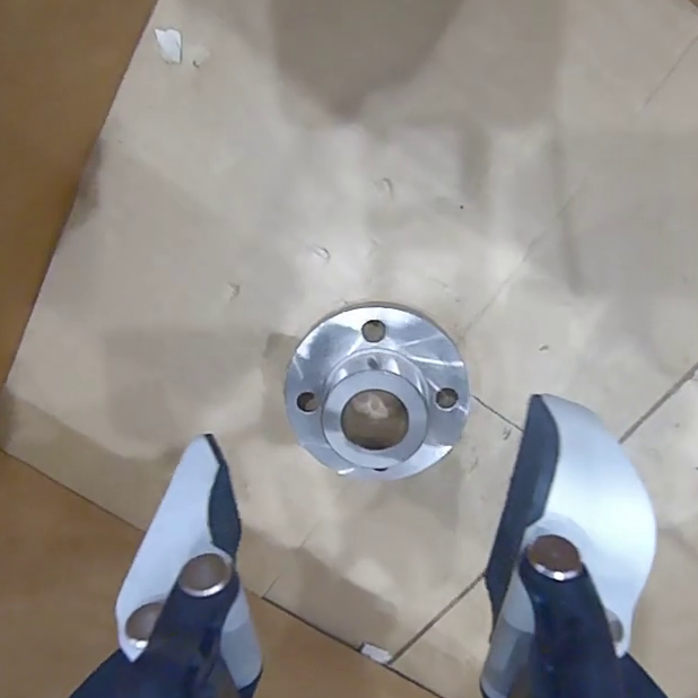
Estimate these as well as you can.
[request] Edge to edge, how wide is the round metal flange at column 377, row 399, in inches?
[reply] Approx. 2.2 inches.
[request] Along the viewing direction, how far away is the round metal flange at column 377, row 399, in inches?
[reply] Approx. 6.8 inches.
